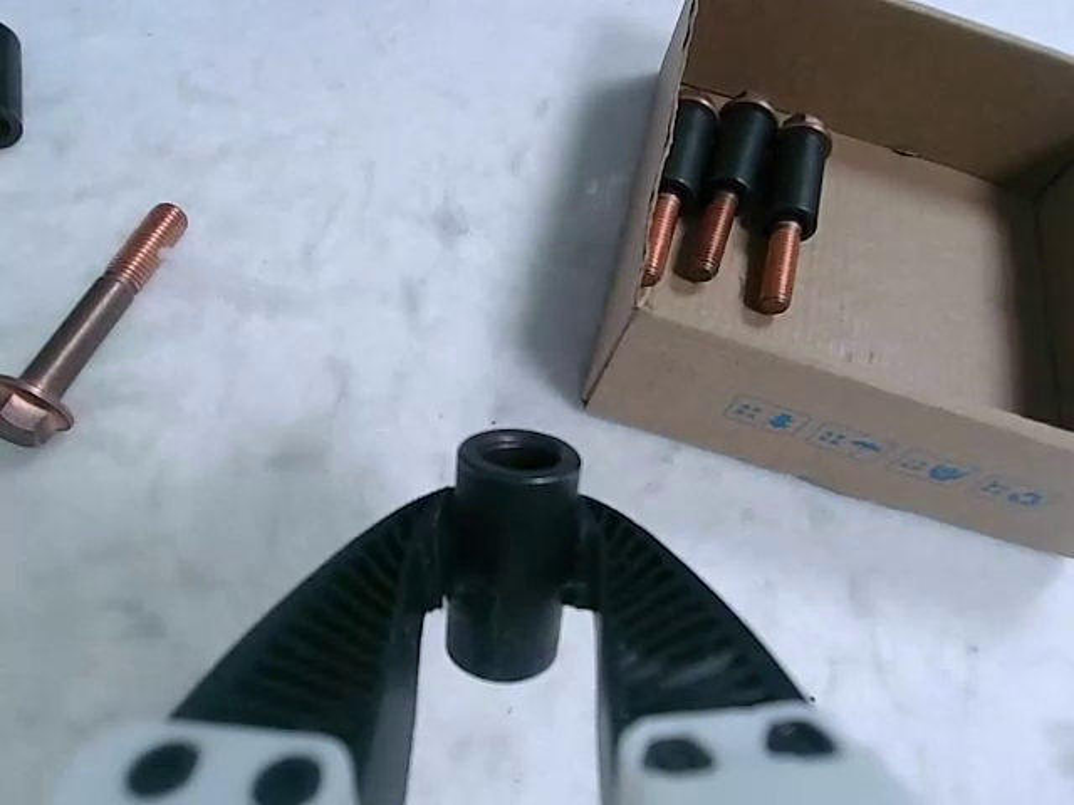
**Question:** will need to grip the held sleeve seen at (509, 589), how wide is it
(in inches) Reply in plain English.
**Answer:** A gripper closing on the held sleeve seen at (509, 589) needs an opening of about 0.8 in.

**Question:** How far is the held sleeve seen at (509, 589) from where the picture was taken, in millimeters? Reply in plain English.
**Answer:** In this image, the depth of the held sleeve seen at (509, 589) is roughly 119 mm.

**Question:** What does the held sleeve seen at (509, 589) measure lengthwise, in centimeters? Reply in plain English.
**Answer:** At its longest, the held sleeve seen at (509, 589) measures roughly 4.2 cm.

